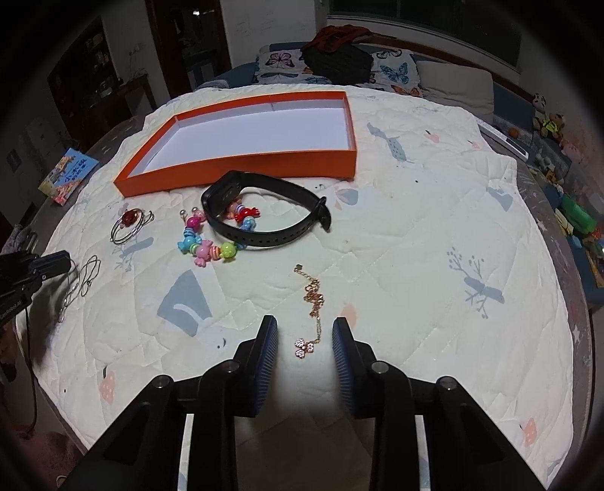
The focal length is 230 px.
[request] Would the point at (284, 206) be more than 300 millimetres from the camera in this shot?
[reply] no
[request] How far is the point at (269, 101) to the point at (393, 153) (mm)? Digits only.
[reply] 209
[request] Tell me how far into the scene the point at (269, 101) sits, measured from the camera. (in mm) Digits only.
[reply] 296
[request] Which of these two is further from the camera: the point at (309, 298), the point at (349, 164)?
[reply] point at (349, 164)
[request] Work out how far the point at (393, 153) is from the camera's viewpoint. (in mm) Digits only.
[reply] 231
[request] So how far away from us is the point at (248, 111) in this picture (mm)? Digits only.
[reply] 308
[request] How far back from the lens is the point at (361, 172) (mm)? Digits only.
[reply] 212
